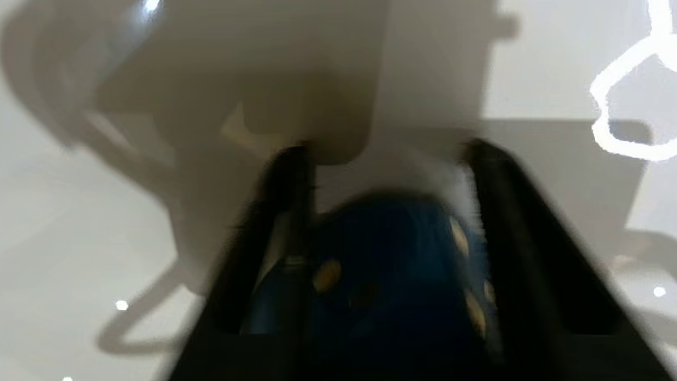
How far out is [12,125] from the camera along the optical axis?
5.26 inches

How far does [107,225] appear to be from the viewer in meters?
0.150

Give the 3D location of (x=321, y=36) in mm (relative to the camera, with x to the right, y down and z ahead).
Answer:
(-4, -33, 119)

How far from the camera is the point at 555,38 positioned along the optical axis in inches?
4.59

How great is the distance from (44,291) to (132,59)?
83mm

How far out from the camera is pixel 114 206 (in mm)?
147

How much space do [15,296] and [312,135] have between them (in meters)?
0.106

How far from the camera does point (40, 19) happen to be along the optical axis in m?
0.119

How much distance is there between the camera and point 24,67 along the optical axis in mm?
125

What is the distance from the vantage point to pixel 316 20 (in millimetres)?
117

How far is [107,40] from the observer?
0.122m

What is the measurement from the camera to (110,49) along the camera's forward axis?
0.403 feet

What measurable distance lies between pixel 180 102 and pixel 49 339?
100mm

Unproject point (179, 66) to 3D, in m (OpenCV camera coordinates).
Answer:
(-0.036, -0.028, 0.125)

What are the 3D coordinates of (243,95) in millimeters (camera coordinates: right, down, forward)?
(-22, -22, 128)
